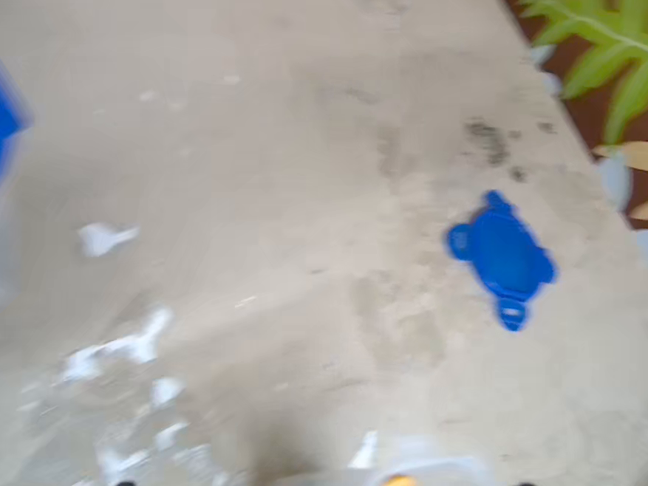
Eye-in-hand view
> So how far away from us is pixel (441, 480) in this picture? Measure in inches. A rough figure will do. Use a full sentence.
The estimated depth of pixel (441, 480) from the camera is 9 inches.
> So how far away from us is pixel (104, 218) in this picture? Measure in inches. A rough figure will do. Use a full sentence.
The estimated depth of pixel (104, 218) from the camera is 13 inches.
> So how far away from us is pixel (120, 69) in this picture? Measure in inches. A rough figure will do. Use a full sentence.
The estimated depth of pixel (120, 69) from the camera is 14 inches.
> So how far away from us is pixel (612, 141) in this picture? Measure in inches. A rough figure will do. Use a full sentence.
The estimated depth of pixel (612, 141) from the camera is 25 inches.
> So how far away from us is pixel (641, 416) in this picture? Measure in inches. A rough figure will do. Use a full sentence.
The estimated depth of pixel (641, 416) from the camera is 19 inches.
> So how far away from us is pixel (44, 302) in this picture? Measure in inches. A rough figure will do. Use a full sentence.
The estimated depth of pixel (44, 302) from the camera is 11 inches.
